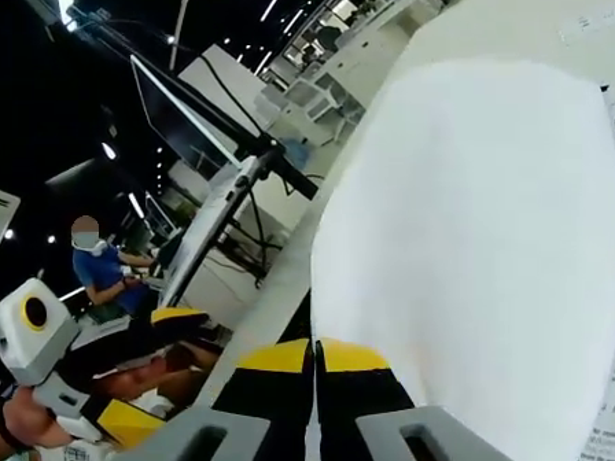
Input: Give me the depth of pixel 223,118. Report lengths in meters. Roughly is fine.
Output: The camera is 0.51 meters from pixel 223,118.
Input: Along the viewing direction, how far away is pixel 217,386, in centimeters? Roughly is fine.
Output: 35 centimeters or so.
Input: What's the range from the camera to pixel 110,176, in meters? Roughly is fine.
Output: It's about 1.35 meters away.
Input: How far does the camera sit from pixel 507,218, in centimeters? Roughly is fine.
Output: I'd estimate 17 centimeters.
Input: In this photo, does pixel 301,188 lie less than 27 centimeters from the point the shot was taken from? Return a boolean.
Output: False
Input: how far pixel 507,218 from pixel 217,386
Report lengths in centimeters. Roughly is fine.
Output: approx 39 centimeters
